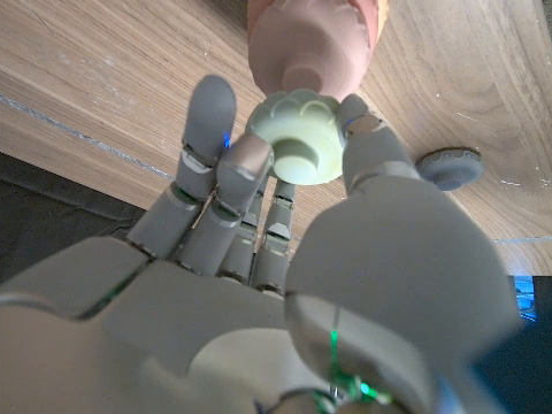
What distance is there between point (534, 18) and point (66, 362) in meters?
0.275

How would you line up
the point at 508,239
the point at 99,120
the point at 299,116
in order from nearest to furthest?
the point at 299,116
the point at 99,120
the point at 508,239

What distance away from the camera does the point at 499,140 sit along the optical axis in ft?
0.890

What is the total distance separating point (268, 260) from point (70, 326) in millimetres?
92

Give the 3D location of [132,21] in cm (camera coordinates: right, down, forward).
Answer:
(-12.2, -14.5, 21.2)

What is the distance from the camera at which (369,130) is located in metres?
0.097

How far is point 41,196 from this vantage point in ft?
1.706

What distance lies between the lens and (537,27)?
0.183 metres

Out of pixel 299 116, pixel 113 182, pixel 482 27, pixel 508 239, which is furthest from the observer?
pixel 113 182

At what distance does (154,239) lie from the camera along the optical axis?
0.083 meters

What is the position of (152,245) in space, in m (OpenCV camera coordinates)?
(-0.041, 0.012, 0.081)

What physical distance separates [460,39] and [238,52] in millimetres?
163

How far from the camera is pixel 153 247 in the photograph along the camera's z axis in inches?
3.20

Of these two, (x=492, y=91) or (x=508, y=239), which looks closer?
(x=492, y=91)

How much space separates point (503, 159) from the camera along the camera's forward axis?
292 mm

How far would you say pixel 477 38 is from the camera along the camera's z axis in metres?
0.192

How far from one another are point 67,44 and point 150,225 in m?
0.272

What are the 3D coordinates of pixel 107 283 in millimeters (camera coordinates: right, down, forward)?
(-43, 18, 61)

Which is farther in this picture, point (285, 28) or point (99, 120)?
point (99, 120)

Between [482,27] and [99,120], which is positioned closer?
[482,27]

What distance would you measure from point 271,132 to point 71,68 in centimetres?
27.9

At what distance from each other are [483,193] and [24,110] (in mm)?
639

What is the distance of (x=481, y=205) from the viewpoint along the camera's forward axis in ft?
1.239
